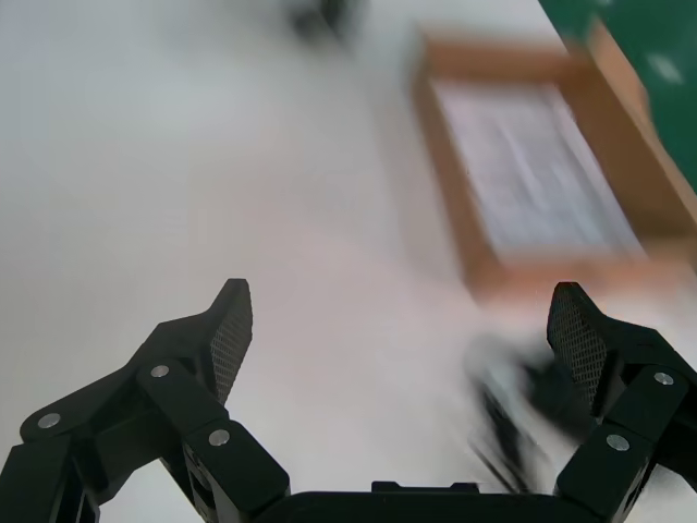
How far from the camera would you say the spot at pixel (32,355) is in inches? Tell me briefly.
That's 11.9 in.
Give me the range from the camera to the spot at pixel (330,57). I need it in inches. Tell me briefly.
Estimated at 18.3 in.
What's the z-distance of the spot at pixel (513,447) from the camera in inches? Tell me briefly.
That's 12.1 in.
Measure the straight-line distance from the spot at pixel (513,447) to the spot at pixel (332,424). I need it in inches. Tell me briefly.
Approximately 4.8 in.
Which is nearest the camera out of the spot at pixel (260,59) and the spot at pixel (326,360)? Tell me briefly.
The spot at pixel (326,360) is closer to the camera.
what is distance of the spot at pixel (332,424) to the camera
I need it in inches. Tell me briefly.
About 12.1 in from the camera.
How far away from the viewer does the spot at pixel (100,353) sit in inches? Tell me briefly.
12.1 in or so.
